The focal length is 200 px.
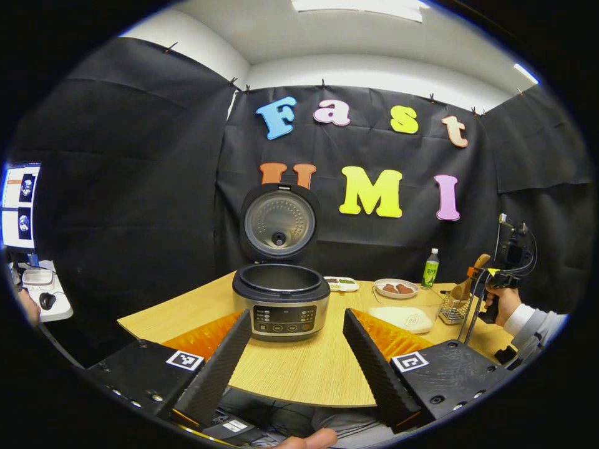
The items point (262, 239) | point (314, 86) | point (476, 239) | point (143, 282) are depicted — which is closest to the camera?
point (262, 239)

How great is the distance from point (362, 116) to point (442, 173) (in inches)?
25.10

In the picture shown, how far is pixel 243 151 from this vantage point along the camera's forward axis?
1.12m

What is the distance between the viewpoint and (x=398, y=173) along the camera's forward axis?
3.312 feet

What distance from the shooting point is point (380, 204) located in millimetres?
1025

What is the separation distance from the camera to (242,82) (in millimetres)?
1105

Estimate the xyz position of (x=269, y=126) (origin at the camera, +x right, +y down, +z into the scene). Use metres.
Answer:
(-0.193, -0.712, 1.118)

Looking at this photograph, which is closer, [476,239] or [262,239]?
[262,239]

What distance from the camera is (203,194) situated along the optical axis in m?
1.03

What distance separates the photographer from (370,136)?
3.396ft

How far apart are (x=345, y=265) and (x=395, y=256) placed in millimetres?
286

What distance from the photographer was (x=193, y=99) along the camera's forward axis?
797 mm

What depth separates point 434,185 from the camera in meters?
0.94

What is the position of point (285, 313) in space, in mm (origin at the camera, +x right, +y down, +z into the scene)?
(-29, 197, 353)

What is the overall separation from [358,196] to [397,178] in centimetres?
26.6

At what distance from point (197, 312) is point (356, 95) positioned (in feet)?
5.06

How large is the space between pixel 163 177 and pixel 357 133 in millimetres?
1107

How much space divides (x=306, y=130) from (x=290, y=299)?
110.4cm

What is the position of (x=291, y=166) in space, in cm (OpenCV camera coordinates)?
(-5.0, -38.5, 111.1)

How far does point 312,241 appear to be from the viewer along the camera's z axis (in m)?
0.57

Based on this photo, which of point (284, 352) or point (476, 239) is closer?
point (284, 352)

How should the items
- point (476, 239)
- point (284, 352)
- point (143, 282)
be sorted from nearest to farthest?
point (284, 352) → point (143, 282) → point (476, 239)
